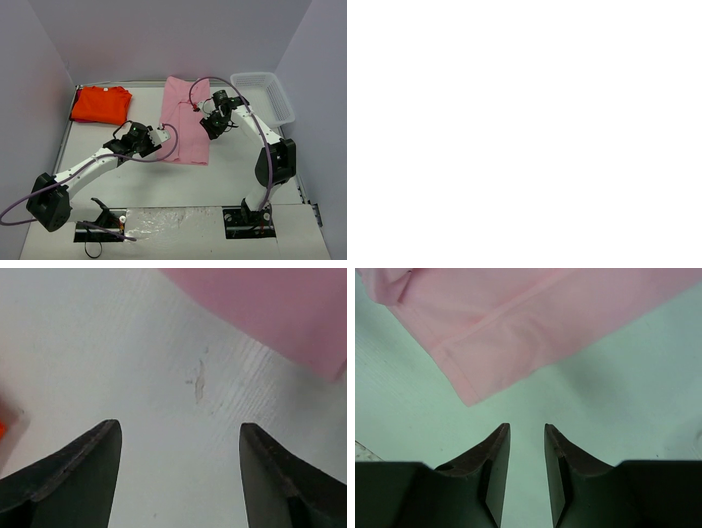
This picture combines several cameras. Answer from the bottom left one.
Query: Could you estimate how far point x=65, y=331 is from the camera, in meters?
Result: Approximately 0.312 meters.
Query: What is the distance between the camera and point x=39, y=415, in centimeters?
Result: Approximately 34.0 centimeters.
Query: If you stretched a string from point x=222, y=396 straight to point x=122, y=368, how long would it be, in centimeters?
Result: Approximately 7.9 centimeters.
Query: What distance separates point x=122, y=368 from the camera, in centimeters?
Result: Approximately 29.4 centimeters.
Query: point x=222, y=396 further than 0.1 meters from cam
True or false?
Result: True.
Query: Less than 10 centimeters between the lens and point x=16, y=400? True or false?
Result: False.
